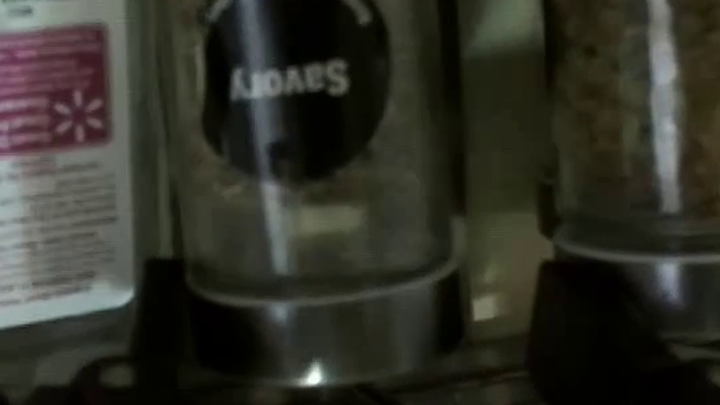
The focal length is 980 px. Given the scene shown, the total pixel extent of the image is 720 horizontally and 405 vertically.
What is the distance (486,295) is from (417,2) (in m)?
0.110

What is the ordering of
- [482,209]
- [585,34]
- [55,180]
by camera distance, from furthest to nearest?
[482,209] → [585,34] → [55,180]

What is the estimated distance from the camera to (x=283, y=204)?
5.58 inches

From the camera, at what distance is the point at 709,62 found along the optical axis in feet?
0.516

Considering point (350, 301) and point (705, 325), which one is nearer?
point (350, 301)

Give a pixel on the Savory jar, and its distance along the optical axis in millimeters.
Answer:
(317, 128), 140 millimeters

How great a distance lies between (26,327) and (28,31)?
4.6 centimetres

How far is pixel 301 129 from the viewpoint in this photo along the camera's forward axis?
14.0cm

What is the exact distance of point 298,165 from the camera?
0.141 m

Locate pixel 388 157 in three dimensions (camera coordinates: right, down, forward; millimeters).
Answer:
(4, -6, 145)

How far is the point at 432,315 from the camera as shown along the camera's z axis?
0.149 meters

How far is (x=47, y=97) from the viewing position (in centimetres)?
13.7

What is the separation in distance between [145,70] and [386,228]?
0.042m

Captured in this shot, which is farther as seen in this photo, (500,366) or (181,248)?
(500,366)

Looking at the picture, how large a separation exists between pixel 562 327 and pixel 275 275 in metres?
0.047

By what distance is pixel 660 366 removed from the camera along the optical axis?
0.137 metres

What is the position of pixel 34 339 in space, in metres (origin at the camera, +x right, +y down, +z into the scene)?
(-0.051, 0.022, 0.148)

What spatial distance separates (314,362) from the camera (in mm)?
141
